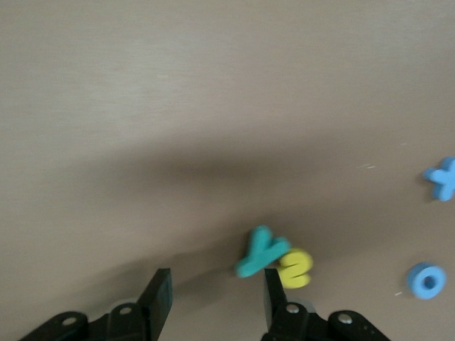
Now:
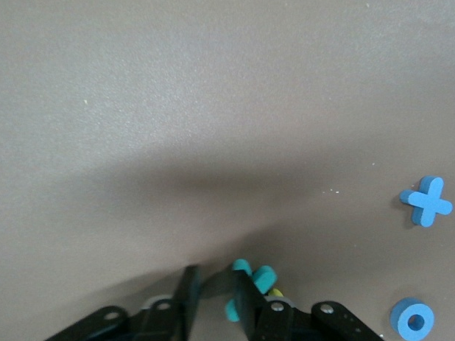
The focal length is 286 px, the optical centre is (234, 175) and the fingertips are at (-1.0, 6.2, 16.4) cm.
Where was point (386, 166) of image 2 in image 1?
[409, 147]
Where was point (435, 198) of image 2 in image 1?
out of view
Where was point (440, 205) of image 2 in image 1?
out of view
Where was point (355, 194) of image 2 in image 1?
[377, 173]
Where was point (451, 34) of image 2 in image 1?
out of view
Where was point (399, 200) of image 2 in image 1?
[421, 177]
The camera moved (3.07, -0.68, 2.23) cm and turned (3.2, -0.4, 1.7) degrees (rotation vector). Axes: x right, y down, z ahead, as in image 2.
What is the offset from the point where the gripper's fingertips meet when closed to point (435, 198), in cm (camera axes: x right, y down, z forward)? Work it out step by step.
In image 1: out of view, so can't triangulate
Depth by eye ≈ 16.5 cm
Right of the camera = (x - centre x) * depth / focal length = (435 - 234) * 16.5 / 286 = 11.6 cm
Down from the camera = (y - centre y) * depth / focal length = (198 - 175) * 16.5 / 286 = 1.3 cm
From the fingertips = (right, down, depth) - fingertips = (11.6, 1.3, 16.5) - (-1.0, 6.2, 16.4) = (12.6, -4.9, 0.1) cm
Between the fingers? no
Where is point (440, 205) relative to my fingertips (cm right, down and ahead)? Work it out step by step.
In image 1: out of view, so can't triangulate
Depth by eye ≈ 16.6 cm
Right of the camera ≈ 12.1 cm
Down from the camera ≈ 1.8 cm
From the fingertips = (right, down, depth) - fingertips = (12.1, 1.8, 16.6) - (-1.0, 6.2, 16.4) = (13.1, -4.4, 0.2) cm
Between the fingers? no
